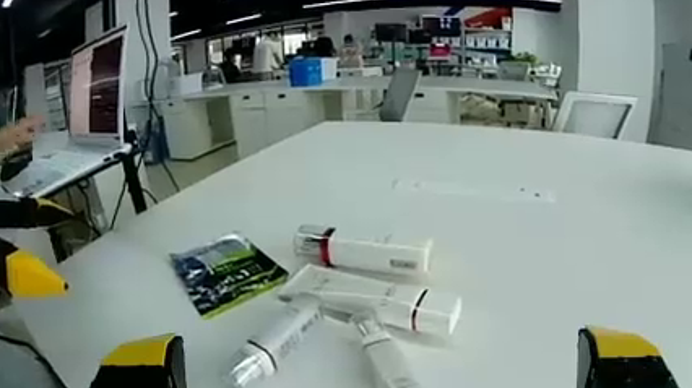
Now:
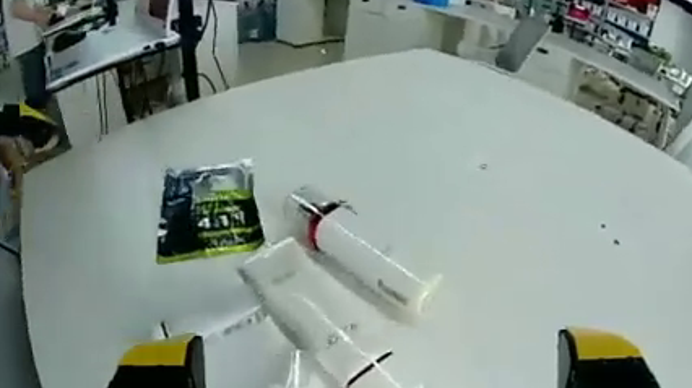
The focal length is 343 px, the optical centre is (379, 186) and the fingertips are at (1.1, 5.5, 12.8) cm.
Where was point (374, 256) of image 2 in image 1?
[378, 248]
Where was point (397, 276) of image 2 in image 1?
[401, 252]
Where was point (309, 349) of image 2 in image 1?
[369, 317]
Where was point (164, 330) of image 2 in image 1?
[255, 344]
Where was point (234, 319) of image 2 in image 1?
[305, 317]
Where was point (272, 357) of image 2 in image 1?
[344, 338]
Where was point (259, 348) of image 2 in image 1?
[331, 339]
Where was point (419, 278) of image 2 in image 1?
[418, 247]
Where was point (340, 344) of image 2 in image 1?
[389, 304]
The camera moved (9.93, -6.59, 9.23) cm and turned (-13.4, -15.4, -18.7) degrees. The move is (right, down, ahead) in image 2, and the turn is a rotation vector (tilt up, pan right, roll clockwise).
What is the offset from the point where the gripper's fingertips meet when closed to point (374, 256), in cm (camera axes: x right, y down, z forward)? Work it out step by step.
In image 1: (378, 248)
Lens distortion: small
With the camera's turn undone = (378, 248) rotated by (13.4, 15.4, 18.7) degrees = (463, 180)
Parallax in x = 463 − 374 = 89 px
Pixels from centre = 463 − 379 = 84 px
Depth = (focal length × move right − pixels from centre × move ahead) / parallax = (343 × 9.93 − 84 × 9.23) / 89 = (3405.99 − 775.32) / 89 = 2630.67 / 89 = 29.6 cm
Right of the camera = (x − centre x) × depth / focal length = (374 − 379) × 29.6 / 343 = -0.4 cm
Down from the camera = (y − centre y) × depth / focal length = (256 − 186) × 29.6 / 343 = 6.0 cm
Offset = (right, down, depth) − fingertips = (-0.4, 6.0, 29.6) − (1.1, 5.5, 12.8) = (-1.5, 0.5, 16.8) cm
Between the fingers? no
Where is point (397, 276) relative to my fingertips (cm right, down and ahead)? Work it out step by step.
In image 1: (401, 252)
Lens distortion: small
With the camera's turn undone = (401, 252) rotated by (13.4, 15.4, 18.7) degrees = (485, 192)
Parallax in x = 485 − 397 = 88 px
Pixels from centre = 485 − 379 = 106 px
Depth = (focal length × move right − pixels from centre × move ahead) / parallax = (343 × 9.93 − 106 × 9.23) / 88 = (3405.99 − 978.38) / 88 = 2427.61 / 88 = 27.6 cm
Right of the camera ≈ 1.4 cm
Down from the camera ≈ 7.5 cm
Offset = (right, down, depth) − fingertips = (1.4, 7.5, 27.6) − (1.1, 5.5, 12.8) = (0.3, 2.0, 14.8) cm
Between the fingers? no
